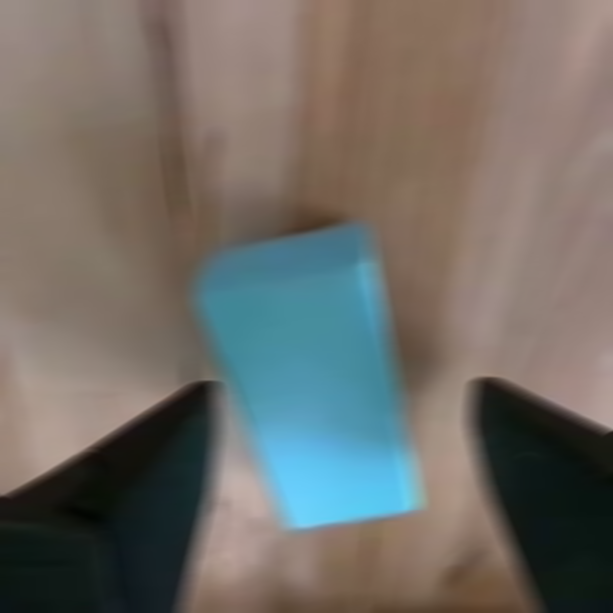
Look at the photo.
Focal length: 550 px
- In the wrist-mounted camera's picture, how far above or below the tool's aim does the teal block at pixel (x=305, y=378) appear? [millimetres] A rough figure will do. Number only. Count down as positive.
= -11
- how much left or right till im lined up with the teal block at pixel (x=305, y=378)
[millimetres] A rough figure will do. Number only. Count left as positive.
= +9
